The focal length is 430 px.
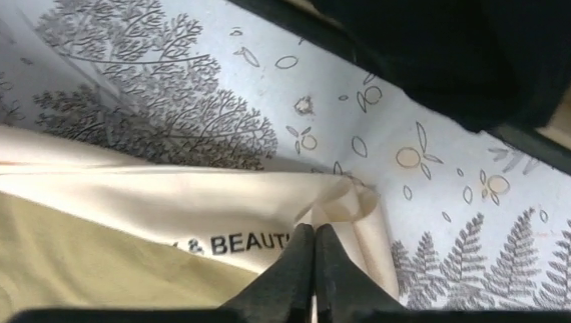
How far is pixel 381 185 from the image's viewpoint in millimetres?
159

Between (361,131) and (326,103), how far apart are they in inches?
0.62

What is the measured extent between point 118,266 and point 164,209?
0.061m

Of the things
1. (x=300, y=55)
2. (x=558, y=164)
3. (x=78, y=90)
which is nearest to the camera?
(x=558, y=164)

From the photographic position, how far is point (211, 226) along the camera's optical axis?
160 mm

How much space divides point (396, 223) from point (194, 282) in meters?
0.093

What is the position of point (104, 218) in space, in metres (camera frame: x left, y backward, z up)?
(0.063, -0.156, -0.020)

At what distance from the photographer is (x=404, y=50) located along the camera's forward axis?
7.3 cm

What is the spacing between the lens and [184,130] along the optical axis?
164 millimetres

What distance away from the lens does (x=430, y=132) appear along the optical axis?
0.476 feet

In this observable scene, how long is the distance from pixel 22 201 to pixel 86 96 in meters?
0.066

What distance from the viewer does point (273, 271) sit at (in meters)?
0.099

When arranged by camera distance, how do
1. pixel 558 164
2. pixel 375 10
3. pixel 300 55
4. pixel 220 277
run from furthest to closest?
pixel 220 277 > pixel 300 55 > pixel 558 164 > pixel 375 10

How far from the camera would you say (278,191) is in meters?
0.160

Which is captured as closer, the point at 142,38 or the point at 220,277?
the point at 142,38

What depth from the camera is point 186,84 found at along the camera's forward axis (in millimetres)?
155

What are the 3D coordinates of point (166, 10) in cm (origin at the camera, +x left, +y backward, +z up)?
(3.8, -14.4, 4.9)

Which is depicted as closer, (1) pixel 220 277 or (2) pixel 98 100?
(2) pixel 98 100

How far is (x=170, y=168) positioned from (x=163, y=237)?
0.98 inches

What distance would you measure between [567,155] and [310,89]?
8.1 centimetres

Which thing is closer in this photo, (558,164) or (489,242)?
(558,164)

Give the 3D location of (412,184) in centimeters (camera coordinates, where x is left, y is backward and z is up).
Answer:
(-4.6, -15.6, -0.9)

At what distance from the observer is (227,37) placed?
14.4 cm
